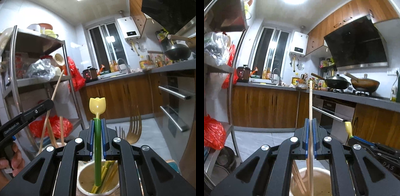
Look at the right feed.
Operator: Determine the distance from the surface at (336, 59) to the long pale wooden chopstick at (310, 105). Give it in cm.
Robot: My estimate is 144.9 centimeters.
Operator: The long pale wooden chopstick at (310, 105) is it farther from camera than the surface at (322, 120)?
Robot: No.
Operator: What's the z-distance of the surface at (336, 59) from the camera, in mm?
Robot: Close to 1338 millimeters.
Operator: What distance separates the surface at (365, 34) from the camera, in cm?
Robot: The camera is 67.9 centimeters from the surface at (365, 34).
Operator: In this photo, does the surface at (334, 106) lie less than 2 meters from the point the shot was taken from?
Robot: Yes.
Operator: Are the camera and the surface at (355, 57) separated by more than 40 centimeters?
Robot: Yes.
